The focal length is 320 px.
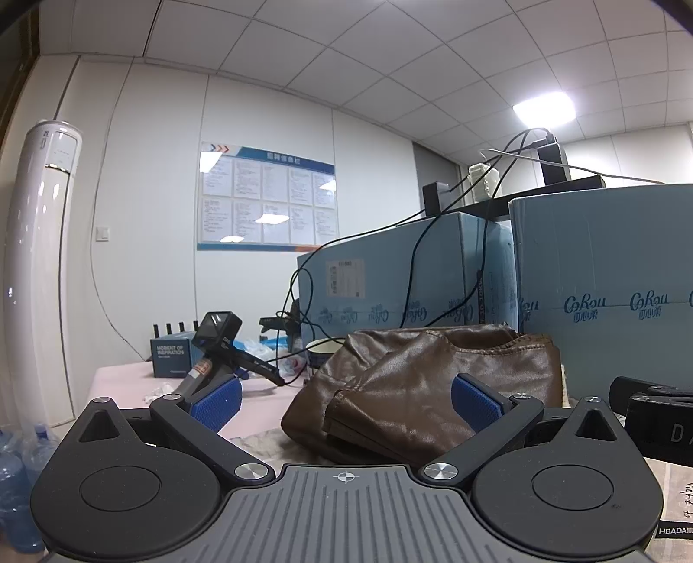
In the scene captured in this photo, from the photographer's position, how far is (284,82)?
7.287 ft

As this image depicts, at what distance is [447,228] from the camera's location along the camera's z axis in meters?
0.438

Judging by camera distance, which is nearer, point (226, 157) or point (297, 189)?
point (226, 157)

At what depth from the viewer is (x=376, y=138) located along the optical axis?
10.090ft

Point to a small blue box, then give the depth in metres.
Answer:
(170, 355), 0.670 metres

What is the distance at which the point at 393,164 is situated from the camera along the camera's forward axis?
324.2cm

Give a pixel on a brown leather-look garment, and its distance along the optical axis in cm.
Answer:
[425,390], 27.1 cm

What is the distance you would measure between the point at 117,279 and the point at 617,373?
2.131 metres

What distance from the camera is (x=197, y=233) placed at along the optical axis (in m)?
1.924

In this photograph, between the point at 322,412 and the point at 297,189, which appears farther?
the point at 297,189

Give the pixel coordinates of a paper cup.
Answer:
(323,353)

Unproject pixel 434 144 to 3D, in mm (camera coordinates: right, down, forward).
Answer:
(1058, -1897, 3581)

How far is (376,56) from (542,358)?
2550 mm

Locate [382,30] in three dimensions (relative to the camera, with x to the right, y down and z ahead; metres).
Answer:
(0.233, -1.842, 1.655)

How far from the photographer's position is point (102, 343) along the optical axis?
4.861 ft

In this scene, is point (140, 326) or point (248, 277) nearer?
point (140, 326)

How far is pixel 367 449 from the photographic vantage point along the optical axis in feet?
0.774

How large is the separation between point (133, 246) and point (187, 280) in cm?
42.4

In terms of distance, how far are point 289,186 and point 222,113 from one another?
31.78 inches

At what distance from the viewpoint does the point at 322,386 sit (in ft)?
1.041
